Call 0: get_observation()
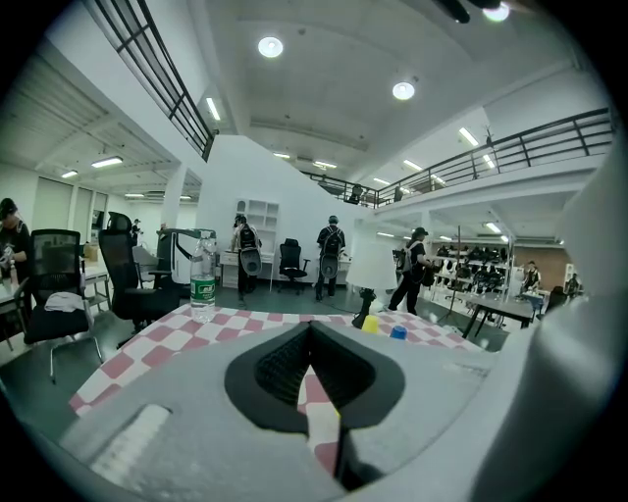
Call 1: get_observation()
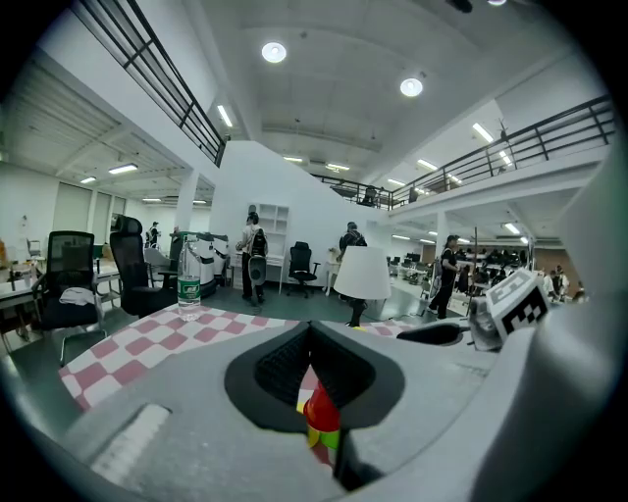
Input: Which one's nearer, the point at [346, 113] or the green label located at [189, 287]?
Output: green label located at [189, 287]
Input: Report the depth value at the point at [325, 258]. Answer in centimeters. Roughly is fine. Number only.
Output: 364
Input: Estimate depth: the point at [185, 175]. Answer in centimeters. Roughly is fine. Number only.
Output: 234
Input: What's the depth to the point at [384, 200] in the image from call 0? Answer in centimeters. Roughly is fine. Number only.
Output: 585
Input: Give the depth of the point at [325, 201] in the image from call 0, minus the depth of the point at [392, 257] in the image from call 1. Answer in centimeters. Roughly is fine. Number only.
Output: -294
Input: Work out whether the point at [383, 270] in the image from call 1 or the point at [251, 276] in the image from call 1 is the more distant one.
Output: point at [251, 276] in the image from call 1
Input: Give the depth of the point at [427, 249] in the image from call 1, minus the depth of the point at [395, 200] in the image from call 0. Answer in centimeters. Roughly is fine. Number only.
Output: 131
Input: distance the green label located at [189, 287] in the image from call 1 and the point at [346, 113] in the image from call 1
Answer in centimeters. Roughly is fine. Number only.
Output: 650
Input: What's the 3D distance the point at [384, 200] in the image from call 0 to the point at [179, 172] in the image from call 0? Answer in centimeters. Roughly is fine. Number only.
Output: 686
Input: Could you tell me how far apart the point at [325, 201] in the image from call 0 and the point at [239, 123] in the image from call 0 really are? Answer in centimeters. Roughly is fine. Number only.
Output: 445
